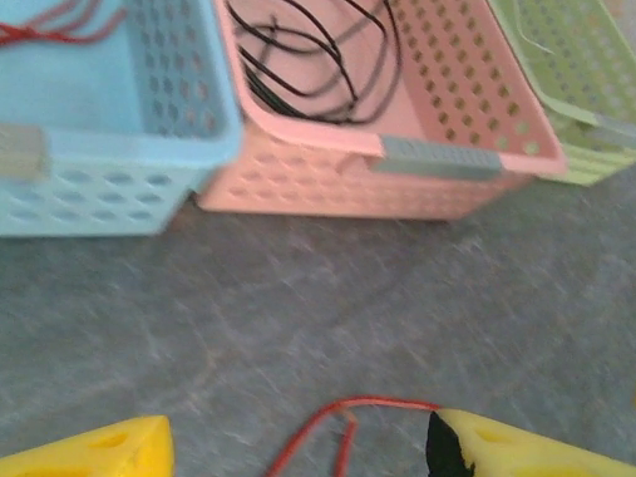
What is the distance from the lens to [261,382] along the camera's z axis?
22.6 cm

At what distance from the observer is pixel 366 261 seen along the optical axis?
29.5 cm

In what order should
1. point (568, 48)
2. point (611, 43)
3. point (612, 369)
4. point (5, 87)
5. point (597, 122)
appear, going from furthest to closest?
point (568, 48), point (611, 43), point (612, 369), point (597, 122), point (5, 87)

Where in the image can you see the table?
[274,304]

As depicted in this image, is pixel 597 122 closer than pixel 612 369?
Yes

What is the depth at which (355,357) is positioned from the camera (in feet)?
0.850

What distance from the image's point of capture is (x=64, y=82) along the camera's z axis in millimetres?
242

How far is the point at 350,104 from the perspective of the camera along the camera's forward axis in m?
0.339

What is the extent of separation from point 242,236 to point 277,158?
0.058m

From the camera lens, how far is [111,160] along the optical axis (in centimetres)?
14.5

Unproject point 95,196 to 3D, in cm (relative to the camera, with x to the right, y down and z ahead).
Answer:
(-8.4, -1.6, 18.2)

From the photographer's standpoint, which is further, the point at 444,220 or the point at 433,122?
the point at 433,122

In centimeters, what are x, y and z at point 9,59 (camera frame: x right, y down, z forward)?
(-14.9, -8.6, 23.2)

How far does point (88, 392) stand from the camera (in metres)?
0.187

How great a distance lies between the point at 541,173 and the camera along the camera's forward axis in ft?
0.904

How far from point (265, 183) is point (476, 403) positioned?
0.580 feet

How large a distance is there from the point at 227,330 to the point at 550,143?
0.712 ft

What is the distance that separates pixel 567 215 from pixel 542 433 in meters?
0.213
